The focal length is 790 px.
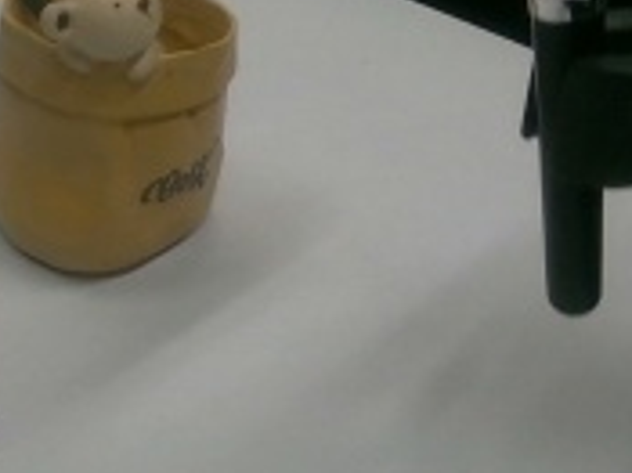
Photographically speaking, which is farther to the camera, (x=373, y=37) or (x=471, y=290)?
(x=373, y=37)

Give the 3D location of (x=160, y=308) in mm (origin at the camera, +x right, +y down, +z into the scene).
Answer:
(-51, 24, 257)

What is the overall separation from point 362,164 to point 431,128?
0.198ft

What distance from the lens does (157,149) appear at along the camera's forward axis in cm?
24.3

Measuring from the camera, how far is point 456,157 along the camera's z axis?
382mm

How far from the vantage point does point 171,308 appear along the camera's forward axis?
0.258 meters

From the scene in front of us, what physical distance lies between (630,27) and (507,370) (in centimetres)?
14.4

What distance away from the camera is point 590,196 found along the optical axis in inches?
6.08

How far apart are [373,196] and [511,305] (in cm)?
7.7

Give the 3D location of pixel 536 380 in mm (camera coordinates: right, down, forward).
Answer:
(74, 49, 266)

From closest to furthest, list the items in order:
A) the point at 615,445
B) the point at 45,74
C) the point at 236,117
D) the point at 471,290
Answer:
the point at 45,74 < the point at 615,445 < the point at 471,290 < the point at 236,117

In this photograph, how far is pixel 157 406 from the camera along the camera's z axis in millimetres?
225

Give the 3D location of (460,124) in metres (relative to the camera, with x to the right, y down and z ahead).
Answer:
(0.075, -0.058, 0.411)

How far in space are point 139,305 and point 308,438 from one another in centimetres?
7.3

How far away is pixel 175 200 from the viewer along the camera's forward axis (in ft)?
0.859

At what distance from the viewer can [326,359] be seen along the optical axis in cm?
25.4

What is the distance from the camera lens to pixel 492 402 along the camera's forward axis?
0.833 ft

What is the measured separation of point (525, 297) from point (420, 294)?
4.2 cm

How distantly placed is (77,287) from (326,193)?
11.9 cm

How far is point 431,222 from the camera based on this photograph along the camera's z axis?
33.2 centimetres

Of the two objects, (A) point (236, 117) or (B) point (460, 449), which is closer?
(B) point (460, 449)

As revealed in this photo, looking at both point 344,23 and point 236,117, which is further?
point 344,23

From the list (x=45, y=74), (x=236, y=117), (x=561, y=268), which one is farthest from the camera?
(x=236, y=117)
